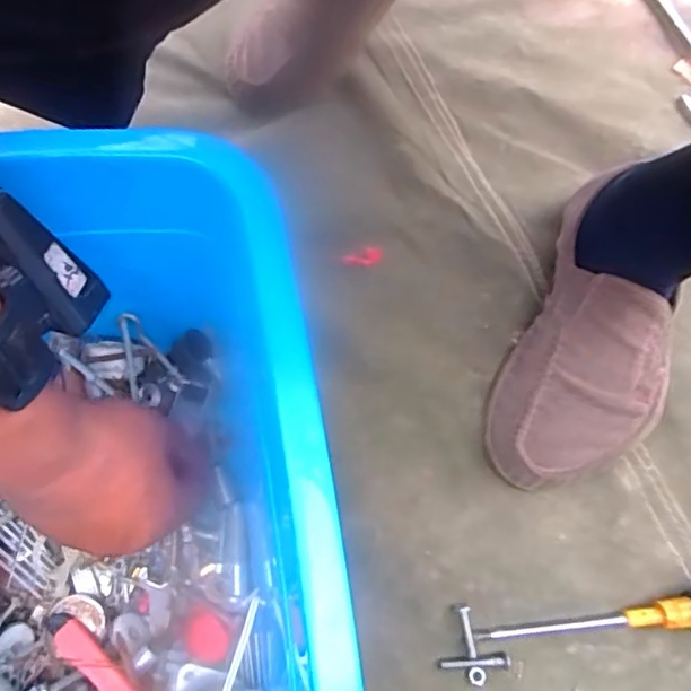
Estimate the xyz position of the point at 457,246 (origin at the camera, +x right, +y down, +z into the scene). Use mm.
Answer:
(86, -78, 538)

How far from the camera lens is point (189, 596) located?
40.1cm

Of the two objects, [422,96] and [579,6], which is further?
[579,6]

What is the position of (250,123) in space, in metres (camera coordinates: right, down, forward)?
(-0.080, -0.184, 0.540)

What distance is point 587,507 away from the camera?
1.590 feet

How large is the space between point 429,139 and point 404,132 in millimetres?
21

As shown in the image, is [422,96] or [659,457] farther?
[422,96]

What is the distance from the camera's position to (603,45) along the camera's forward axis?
24.96 inches

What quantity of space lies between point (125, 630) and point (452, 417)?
0.257 metres

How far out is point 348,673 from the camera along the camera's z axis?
233 millimetres

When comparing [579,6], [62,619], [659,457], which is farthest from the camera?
[579,6]

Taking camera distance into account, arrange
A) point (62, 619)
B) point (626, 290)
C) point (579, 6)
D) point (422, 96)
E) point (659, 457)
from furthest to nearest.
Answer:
point (579, 6), point (422, 96), point (659, 457), point (626, 290), point (62, 619)

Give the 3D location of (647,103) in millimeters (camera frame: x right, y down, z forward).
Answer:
(260, -212, 615)

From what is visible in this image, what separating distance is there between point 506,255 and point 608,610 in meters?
0.256

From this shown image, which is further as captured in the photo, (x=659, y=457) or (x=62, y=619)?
(x=659, y=457)

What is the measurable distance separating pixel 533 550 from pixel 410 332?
16.8cm

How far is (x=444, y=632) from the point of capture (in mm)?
438

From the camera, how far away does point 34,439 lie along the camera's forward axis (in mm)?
260

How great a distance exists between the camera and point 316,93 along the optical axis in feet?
1.794

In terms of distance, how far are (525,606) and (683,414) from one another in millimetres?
187

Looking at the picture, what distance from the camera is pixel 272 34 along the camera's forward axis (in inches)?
20.77

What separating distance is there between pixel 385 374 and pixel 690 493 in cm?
22.1

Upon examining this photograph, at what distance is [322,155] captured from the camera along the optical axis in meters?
0.542
